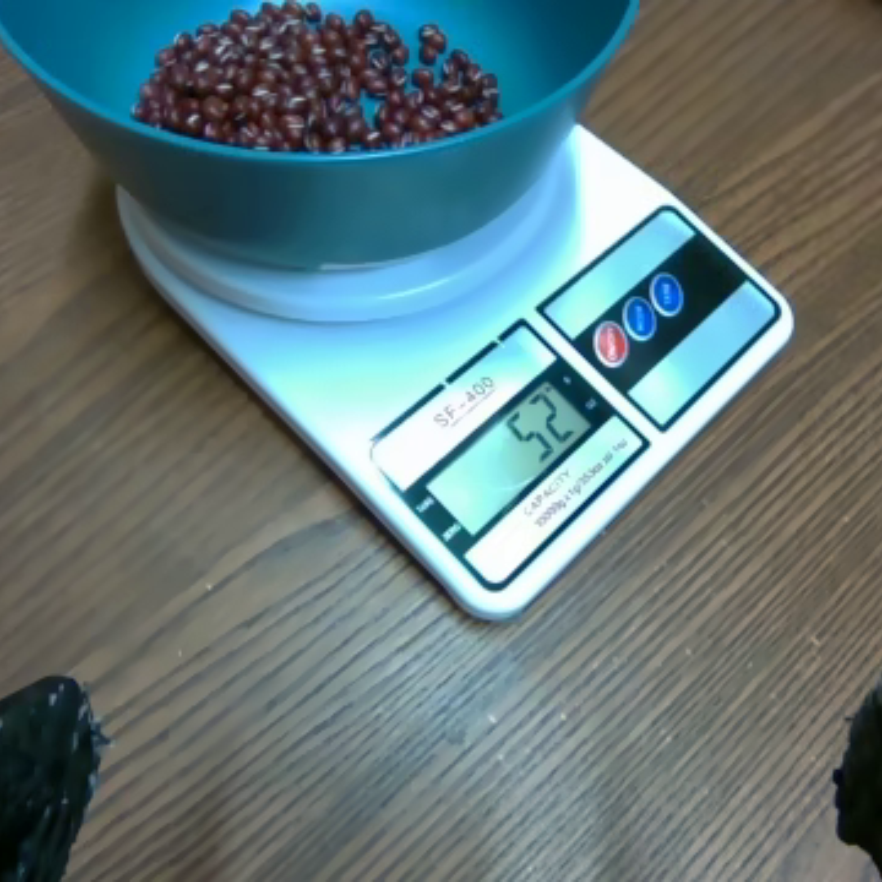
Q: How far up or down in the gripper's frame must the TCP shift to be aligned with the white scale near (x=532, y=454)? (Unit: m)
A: 0.033 metres down.
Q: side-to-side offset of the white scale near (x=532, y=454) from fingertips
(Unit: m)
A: 0.014 metres to the right.
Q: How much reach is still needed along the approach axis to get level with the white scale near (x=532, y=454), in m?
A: 0.136 metres.
